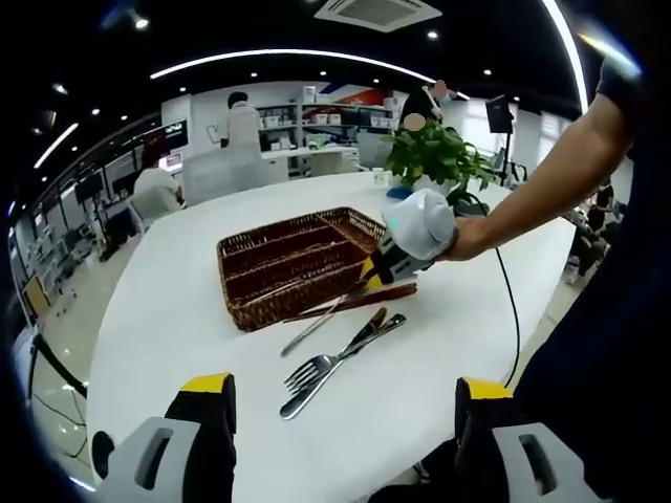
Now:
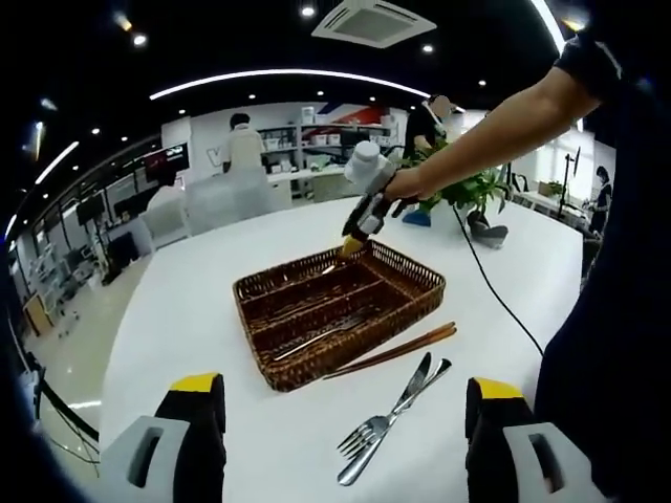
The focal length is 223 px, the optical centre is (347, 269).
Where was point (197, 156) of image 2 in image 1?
[196, 133]
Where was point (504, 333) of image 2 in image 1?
[468, 299]
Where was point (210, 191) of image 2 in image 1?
[206, 165]
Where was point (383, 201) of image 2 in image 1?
moved
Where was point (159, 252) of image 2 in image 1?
[156, 222]
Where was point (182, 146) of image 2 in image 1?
[182, 123]
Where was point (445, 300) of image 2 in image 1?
hidden
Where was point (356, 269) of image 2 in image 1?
[328, 231]
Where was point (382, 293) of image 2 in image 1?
[348, 253]
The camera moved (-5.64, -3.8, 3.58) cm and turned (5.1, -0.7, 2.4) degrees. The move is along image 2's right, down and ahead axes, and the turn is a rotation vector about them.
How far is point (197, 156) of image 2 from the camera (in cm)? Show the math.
Match in image 1: (196, 133)
Lens distortion: too large to triangulate
Depth ≈ 300.0 cm
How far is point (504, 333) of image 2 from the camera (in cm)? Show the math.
Match in image 1: (468, 299)
Lens distortion: too large to triangulate
Depth ≈ 31.2 cm
